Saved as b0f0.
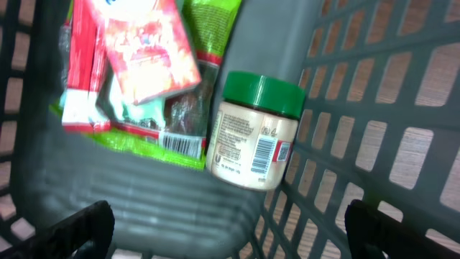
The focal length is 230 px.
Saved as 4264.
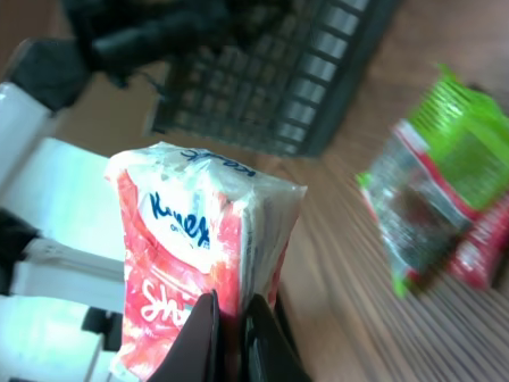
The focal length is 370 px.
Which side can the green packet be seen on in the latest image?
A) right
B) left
A
